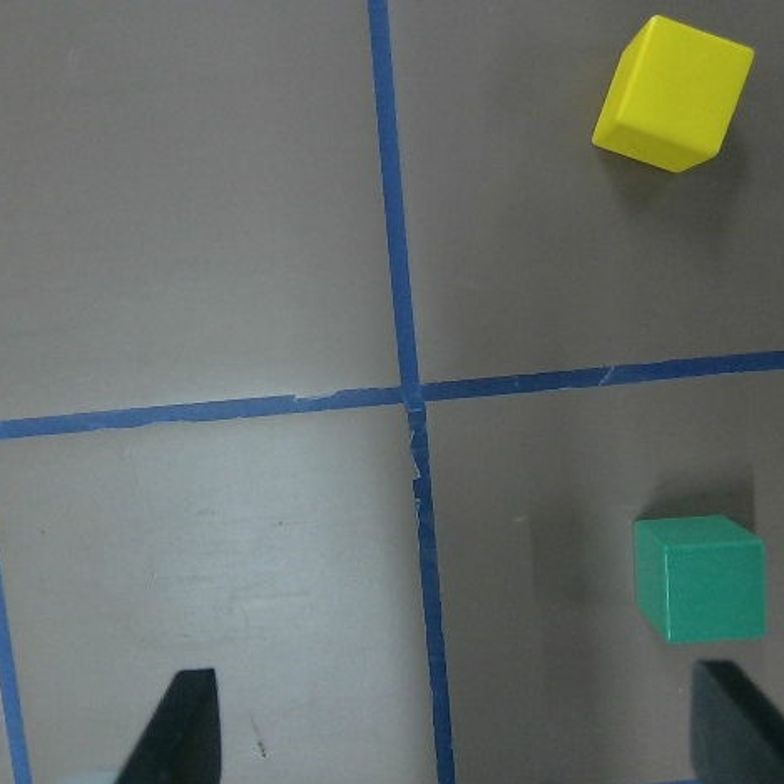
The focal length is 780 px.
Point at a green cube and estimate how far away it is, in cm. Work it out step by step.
Pixel: (701, 577)
Edge pixels: (636, 582), (766, 575)
Apparent size = sqrt((766 - 636)^2 + (582 - 575)^2) = 130 px
Actual size: about 6.4 cm
Distance from the camera = focal length * actual size / apparent size = 780 * 6.4 / 130 = 38.4 cm
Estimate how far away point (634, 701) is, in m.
0.431
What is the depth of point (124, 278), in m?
0.405
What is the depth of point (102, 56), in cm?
39.1
